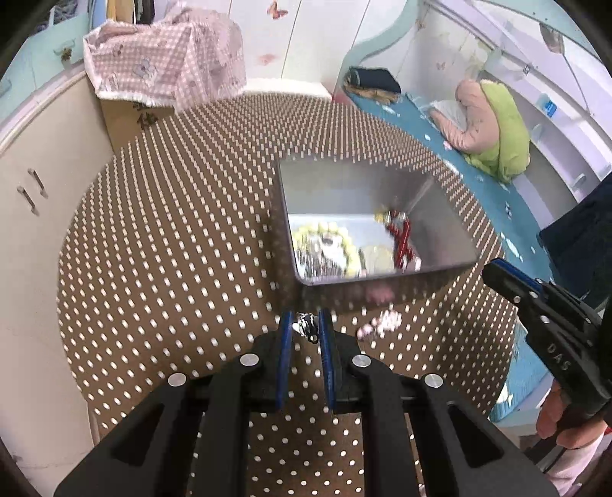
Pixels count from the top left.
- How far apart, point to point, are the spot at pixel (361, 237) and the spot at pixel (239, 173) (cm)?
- approximately 14.2cm
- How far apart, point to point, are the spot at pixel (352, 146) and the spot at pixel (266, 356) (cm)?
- approximately 30.7cm
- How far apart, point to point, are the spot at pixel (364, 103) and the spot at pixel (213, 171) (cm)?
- approximately 126.8cm
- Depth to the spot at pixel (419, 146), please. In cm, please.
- approximately 36.4cm
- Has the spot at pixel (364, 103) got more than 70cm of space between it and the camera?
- yes
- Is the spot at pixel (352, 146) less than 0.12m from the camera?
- no
